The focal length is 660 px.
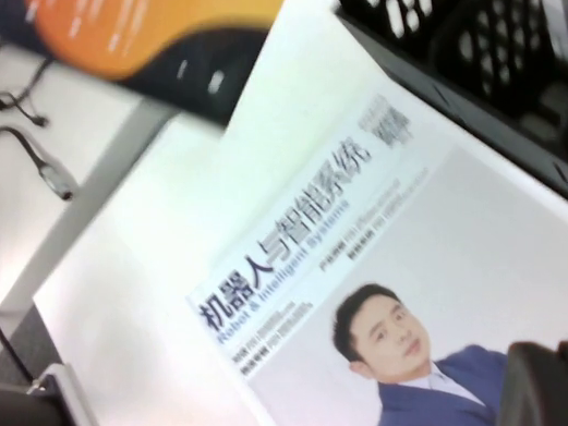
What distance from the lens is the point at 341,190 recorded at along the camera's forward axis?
433mm

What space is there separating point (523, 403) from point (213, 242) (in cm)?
40.3

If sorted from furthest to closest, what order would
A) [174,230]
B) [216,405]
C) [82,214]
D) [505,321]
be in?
[82,214] > [174,230] > [216,405] > [505,321]

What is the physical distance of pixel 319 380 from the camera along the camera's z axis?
1.285 ft

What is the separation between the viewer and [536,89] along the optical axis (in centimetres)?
39.5

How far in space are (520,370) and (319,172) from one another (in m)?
0.346

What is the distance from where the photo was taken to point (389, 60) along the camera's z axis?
394 millimetres

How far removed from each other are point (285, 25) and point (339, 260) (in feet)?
0.704

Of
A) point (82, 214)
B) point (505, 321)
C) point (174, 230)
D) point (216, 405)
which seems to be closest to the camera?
point (505, 321)

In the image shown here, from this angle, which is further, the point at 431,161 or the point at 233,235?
the point at 233,235

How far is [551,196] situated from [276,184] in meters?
0.196

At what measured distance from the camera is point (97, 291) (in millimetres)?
551

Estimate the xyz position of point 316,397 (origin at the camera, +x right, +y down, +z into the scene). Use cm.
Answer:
(1.9, 10.8, 38.9)

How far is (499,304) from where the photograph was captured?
0.350 metres

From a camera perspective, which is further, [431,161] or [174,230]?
[174,230]

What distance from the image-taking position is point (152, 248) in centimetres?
53.0

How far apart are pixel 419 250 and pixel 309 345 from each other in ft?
0.292

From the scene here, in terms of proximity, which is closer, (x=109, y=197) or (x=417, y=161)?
(x=417, y=161)

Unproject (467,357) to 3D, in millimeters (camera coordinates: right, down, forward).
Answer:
(97, 77, 351)

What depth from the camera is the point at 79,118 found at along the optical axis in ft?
2.142

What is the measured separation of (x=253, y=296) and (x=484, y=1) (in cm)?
22.8

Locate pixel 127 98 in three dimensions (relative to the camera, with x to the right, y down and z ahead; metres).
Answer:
(-0.146, -0.107, 0.620)

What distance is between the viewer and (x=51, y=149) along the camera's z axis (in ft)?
2.174
